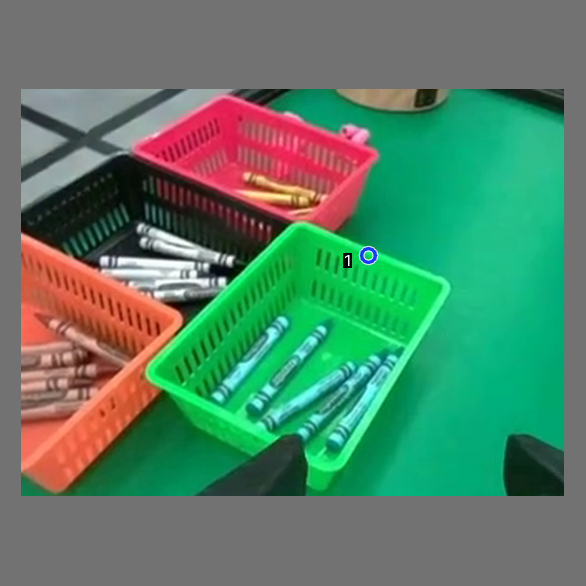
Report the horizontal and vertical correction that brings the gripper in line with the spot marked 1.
left by 3 mm; up by 5 mm
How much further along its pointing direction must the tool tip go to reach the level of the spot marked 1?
255 mm
